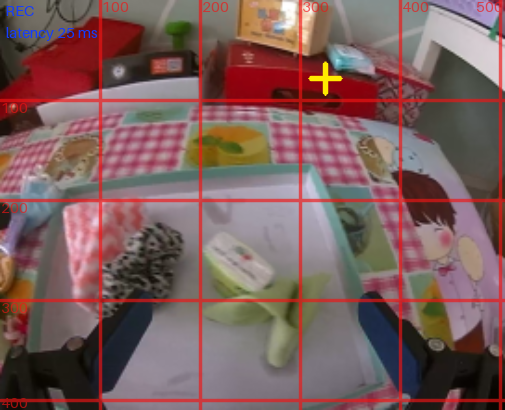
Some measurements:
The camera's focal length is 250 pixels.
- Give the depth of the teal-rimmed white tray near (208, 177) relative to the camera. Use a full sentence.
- Seen from the camera, the teal-rimmed white tray near (208, 177) lies at a depth of 26.0 centimetres.
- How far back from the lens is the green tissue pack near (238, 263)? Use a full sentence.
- In this image, the depth of the green tissue pack near (238, 263) is roughly 15.1 centimetres.
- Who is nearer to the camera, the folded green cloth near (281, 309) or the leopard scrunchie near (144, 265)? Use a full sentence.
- Of the folded green cloth near (281, 309) and the leopard scrunchie near (144, 265), nearest the camera position is the folded green cloth.
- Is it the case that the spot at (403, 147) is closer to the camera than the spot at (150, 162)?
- nope
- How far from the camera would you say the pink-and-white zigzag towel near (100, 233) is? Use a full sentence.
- The camera's distance to the pink-and-white zigzag towel near (100, 233) comes out to 17.4 centimetres.
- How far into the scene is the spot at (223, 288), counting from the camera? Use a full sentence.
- Looking through the camera, the spot at (223, 288) is about 17.5 centimetres away.
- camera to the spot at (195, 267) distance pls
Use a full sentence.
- The estimated depth of the spot at (195, 267) from the camera is 21.4 centimetres.
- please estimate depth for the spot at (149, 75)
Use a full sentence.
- In camera coordinates, the spot at (149, 75) has a depth of 38.8 centimetres.
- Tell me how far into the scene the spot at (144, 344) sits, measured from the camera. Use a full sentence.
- From where the picture was taken, the spot at (144, 344) is about 16.6 centimetres away.
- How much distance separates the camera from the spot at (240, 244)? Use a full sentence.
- The camera sees the spot at (240, 244) at a depth of 15.9 centimetres.
